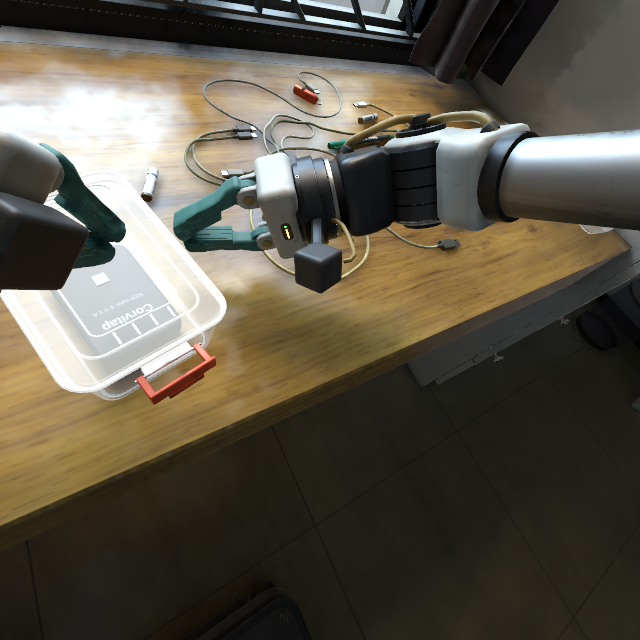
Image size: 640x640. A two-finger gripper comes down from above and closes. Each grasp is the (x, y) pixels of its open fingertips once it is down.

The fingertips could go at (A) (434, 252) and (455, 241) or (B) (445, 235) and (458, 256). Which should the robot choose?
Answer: B

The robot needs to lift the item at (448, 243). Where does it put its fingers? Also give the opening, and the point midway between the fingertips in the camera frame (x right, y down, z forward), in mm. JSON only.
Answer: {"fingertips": [[435, 237], [449, 257]], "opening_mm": 36, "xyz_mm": [167, -100, 454]}

